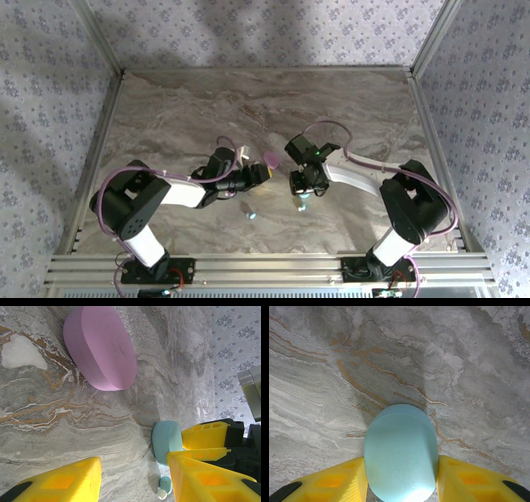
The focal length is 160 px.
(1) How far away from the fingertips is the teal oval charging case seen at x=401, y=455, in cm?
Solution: 1.5 centimetres.
